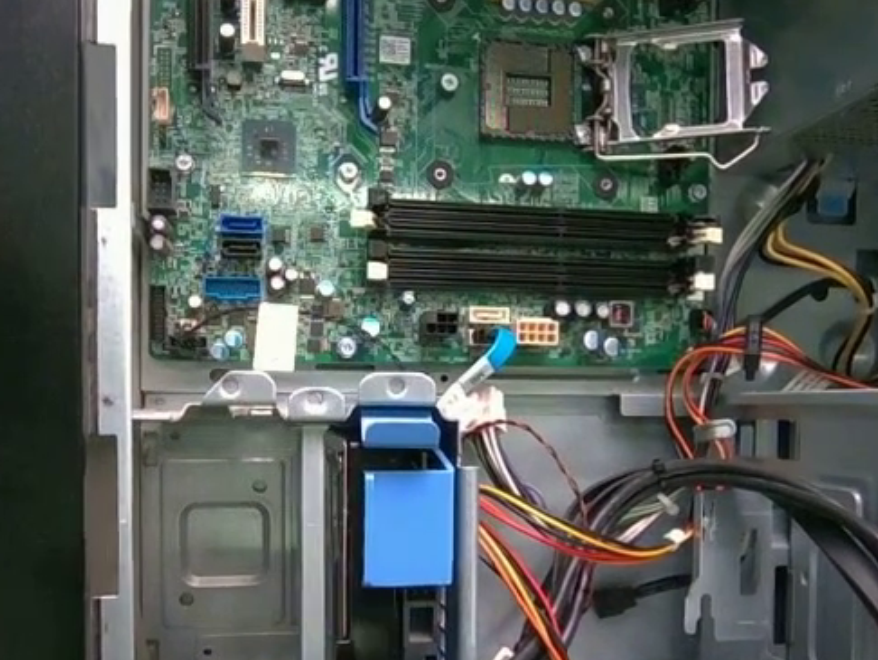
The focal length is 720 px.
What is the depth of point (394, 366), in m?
0.299
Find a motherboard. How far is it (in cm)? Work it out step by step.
Pixel: (373, 161)
Edge pixels: (145, 176), (709, 176)
Span in the image = 709 - 145 = 564 px
Physical span ≈ 24.1 cm
Depth = focal length * physical span / span in the image = 720 * 24.1 / 564 = 30.8 cm
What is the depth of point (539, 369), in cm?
31.5
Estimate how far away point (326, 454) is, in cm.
16.5
